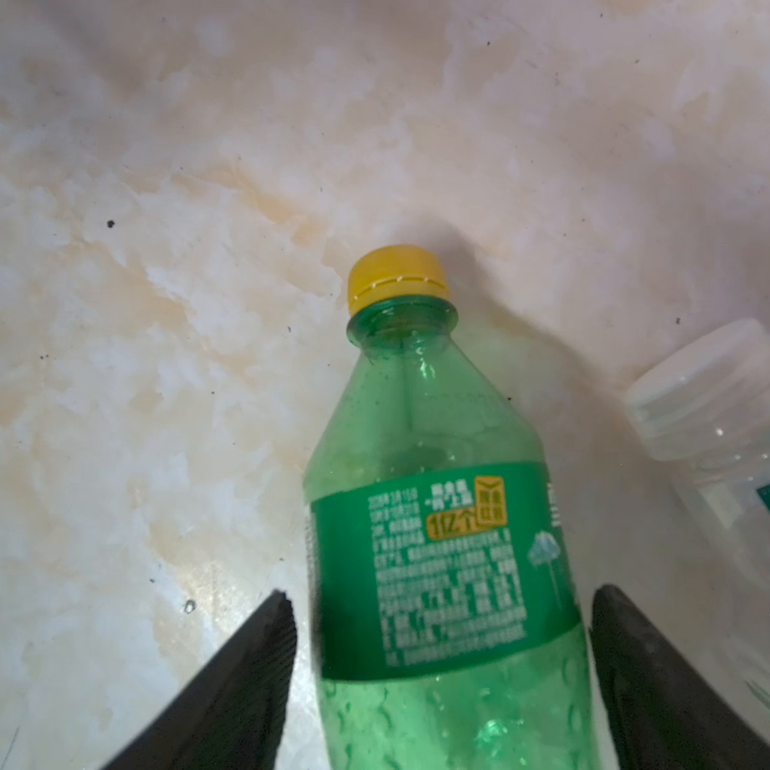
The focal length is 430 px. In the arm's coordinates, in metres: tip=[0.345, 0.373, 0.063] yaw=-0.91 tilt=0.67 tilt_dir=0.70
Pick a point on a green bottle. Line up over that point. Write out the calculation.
Green bottle: pixel (448, 624)
Going straight down, the gripper lands at: (436, 611)
Gap right in the picture ≈ 0.003 m
Gap up in the picture ≈ 0.004 m
Picture right, in the arm's axes = (cos(yaw), sin(yaw)) = (cos(-0.91), sin(-0.91)) = (0.614, -0.790)
Picture up, in the arm's axes = (-sin(yaw), cos(yaw)) = (0.790, 0.614)
Move = gap right × picture right + gap up × picture up = 0.003 × (0.614, -0.790) + 0.004 × (0.790, 0.614) = (0.005, 0.000) m
Target = tip + move = (0.345, 0.373) + (0.005, 0.000) = (0.350, 0.373) m
Length of the move = √(0.005² + 0.000²) = 0.005 m
Already lined up (within 0.02 m)? 0.005 < 0.02, so yes
